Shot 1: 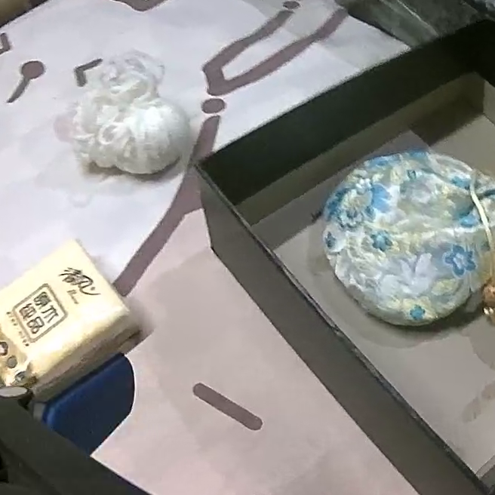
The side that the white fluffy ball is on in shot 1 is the left.
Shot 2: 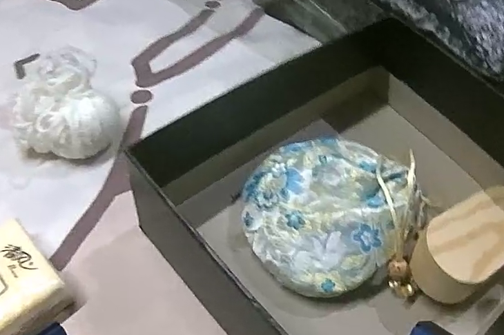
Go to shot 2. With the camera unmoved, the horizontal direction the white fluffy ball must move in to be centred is right.
